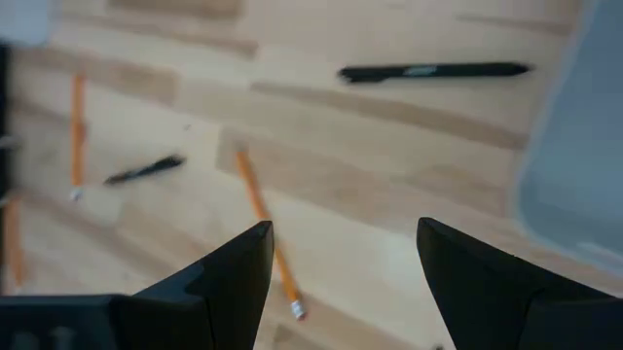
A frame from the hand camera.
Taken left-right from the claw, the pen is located eight centimetres to the right.
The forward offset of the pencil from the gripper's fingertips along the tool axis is twenty centimetres.
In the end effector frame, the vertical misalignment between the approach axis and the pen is five centimetres up.
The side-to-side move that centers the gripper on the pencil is seven centimetres to the left.
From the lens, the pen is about twenty-four centimetres away.
